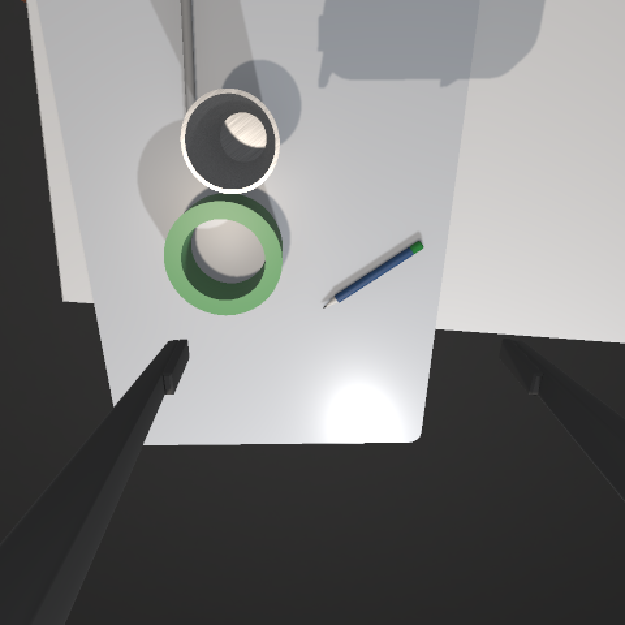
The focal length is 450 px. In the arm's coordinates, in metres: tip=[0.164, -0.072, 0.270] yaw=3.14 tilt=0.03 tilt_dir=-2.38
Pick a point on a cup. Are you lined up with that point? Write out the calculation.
Cup: pixel (229, 141)
Going straight down, the gripper lands at: (301, 182)
Error right in the image ≈ -0.065 m
Error up in the image ≈ 0.038 m
Image right, in the arm's axes = (cos(yaw), sin(yaw)) = (cos(3.14), sin(3.14)) = (-1.000, 0.002)
Image up, in the arm's axes = (-sin(yaw), cos(yaw)) = (-0.002, -1.000)
Move = error right · image right + error up · image up = -0.065 · (-1.000, 0.002) + 0.038 · (-0.002, -1.000) = (0.065, -0.038) m
Target = tip + move = (0.164, -0.072) + (0.065, -0.038) = (0.229, -0.110) m
Length of the move = √(0.065² + (-0.038)²) = 0.075 m
Lined up (within 0.02 m)? 0.075 ≥ 0.02, so no
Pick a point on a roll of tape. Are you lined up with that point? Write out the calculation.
Roll of tape: pixel (211, 288)
Going straight down, the gripper lands at: (301, 182)
Error right in the image ≈ -0.088 m
Error up in the image ≈ -0.096 m
Image right, in the arm's axes = (cos(yaw), sin(yaw)) = (cos(3.14), sin(3.14)) = (-1.000, 0.002)
Image up, in the arm's axes = (-sin(yaw), cos(yaw)) = (-0.002, -1.000)
Move = error right · image right + error up · image up = -0.088 · (-1.000, 0.002) + (-0.096) · (-0.002, -1.000) = (0.088, 0.096) m
Target = tip + move = (0.164, -0.072) + (0.088, 0.096) = (0.252, 0.024) m
Length of the move = √(0.088² + 0.096²) = 0.130 m
Lined up (within 0.02 m)? 0.130 ≥ 0.02, so no
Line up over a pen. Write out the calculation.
Pen: pixel (375, 274)
Going straight down, the gripper lands at: (301, 182)
Error right in the image ≈ 0.075 m
Error up in the image ≈ -0.088 m
Image right, in the arm's axes = (cos(yaw), sin(yaw)) = (cos(3.14), sin(3.14)) = (-1.000, 0.002)
Image up, in the arm's axes = (-sin(yaw), cos(yaw)) = (-0.002, -1.000)
Move = error right · image right + error up · image up = 0.075 · (-1.000, 0.002) + (-0.088) · (-0.002, -1.000) = (-0.075, 0.088) m
Target = tip + move = (0.164, -0.072) + (-0.075, 0.088) = (0.089, 0.016) m
Length of the move = √((-0.075)² + 0.088²) = 0.116 m
Already lined up (within 0.02 m)? 0.116 ≥ 0.02, so no
